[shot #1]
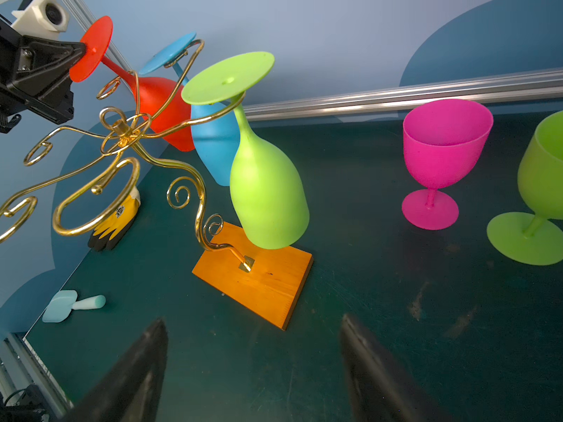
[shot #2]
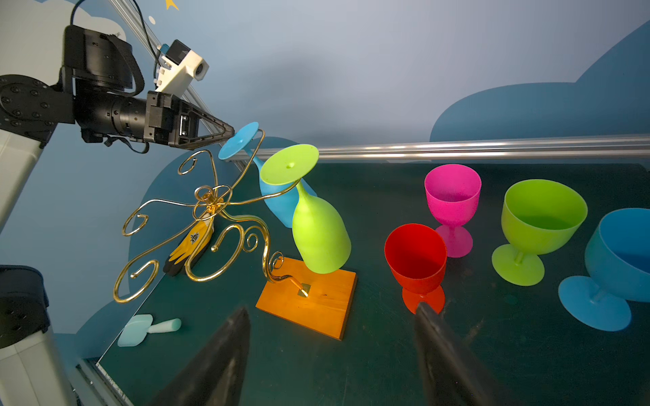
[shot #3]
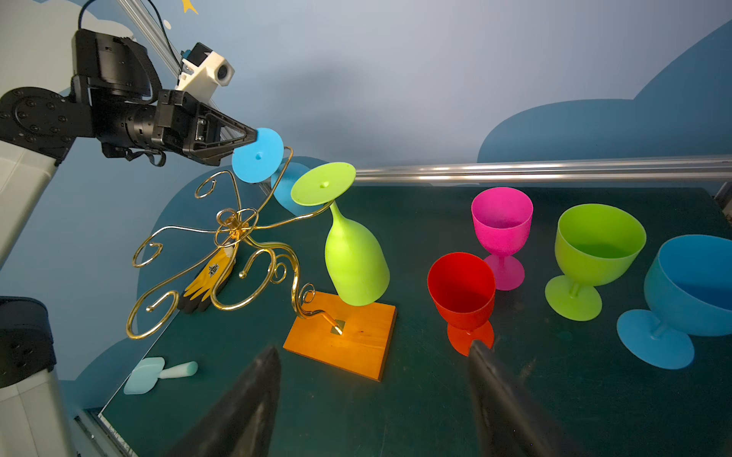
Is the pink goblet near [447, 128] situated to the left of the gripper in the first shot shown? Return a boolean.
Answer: False
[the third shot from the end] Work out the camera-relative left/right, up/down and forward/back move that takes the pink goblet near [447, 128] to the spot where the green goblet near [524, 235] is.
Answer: 0.106m to the right / 0.136m down / 0.001m forward
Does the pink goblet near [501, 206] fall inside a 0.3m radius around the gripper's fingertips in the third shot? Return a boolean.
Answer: False
